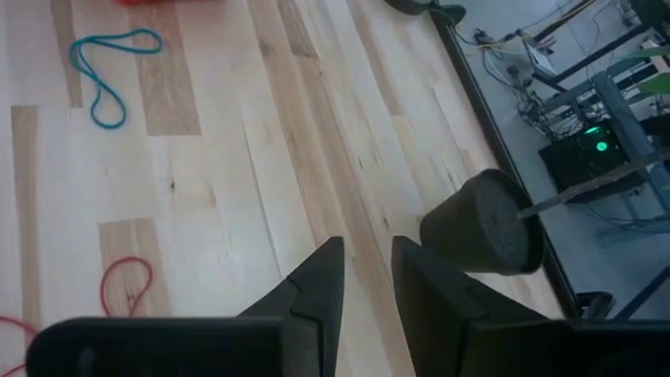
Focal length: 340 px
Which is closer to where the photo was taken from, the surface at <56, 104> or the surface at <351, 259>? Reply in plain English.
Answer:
Pretty sure it's the surface at <56, 104>.
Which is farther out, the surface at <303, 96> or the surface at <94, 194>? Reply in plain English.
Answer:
I'd go with the surface at <303, 96>.
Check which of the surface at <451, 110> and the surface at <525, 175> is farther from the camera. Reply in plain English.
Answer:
The surface at <525, 175>, by depth.
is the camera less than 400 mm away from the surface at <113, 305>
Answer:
Yes
